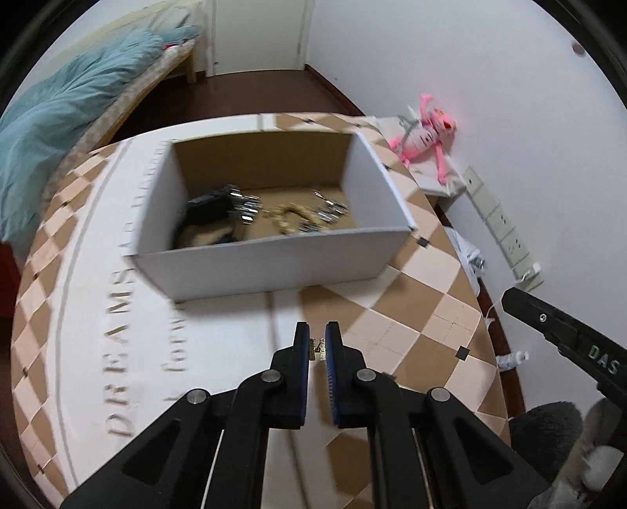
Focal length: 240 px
Camera distance of the point at column 261, row 185?
23.3 cm
How far into the scene is the point at column 227, row 194, counting from the camera?
19.0 cm
Okay, the point at column 187, row 331 versus the point at column 395, row 428: which one's closer to the camera?
the point at column 395, row 428
